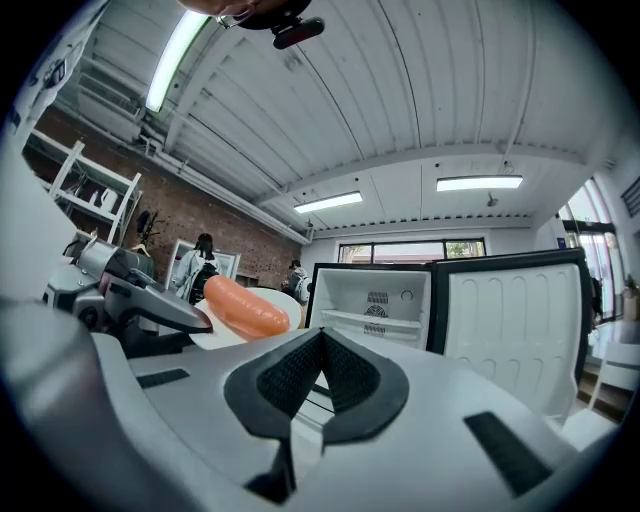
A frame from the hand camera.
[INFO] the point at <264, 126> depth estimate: 145 cm
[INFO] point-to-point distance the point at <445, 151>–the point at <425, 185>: 77 cm
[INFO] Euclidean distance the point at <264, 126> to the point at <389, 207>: 249 cm
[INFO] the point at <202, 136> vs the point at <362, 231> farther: the point at <362, 231>
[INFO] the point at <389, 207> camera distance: 274 cm
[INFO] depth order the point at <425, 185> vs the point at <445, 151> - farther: the point at <425, 185>
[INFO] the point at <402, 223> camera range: 314 cm
